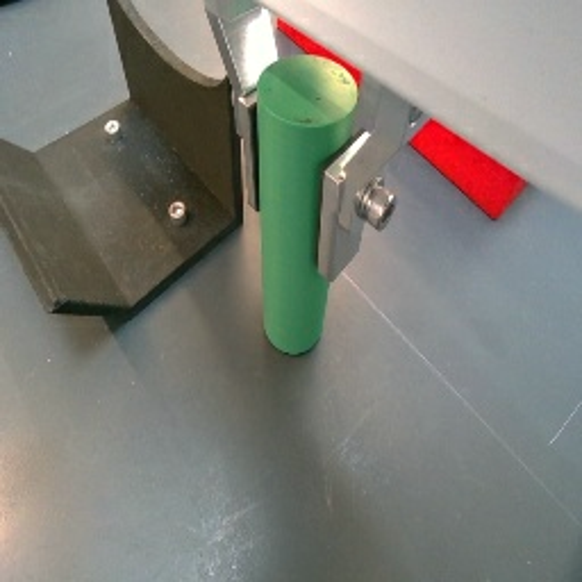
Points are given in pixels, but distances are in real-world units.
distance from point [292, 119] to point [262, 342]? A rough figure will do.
Straight line: 10 cm.

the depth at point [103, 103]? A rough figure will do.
26 cm from the camera.

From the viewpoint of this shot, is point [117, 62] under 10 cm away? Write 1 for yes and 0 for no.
0

